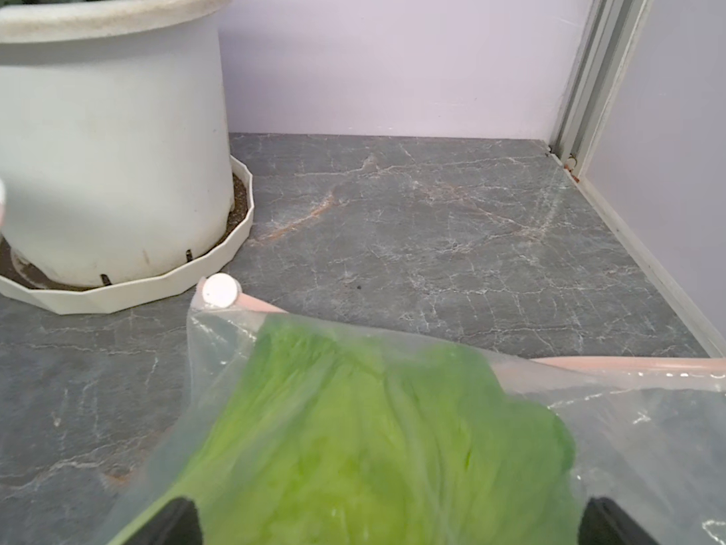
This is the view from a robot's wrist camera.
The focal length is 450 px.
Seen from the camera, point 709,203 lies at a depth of 32.6 cm.
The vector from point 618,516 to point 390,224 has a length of 26.3 cm.
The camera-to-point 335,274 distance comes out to 29.1 cm.
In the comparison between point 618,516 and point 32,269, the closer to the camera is point 618,516.
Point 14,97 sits 18.6 cm from the camera.
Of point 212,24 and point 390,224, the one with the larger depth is point 390,224.
